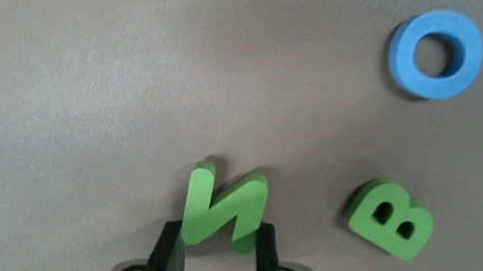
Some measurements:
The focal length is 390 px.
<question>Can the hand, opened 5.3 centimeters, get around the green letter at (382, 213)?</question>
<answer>yes</answer>
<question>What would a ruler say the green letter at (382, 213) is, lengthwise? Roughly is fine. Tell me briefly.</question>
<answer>Around 3 centimeters, longest side.</answer>
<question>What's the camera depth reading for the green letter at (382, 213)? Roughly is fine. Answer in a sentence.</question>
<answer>It's about 16 centimeters away.</answer>
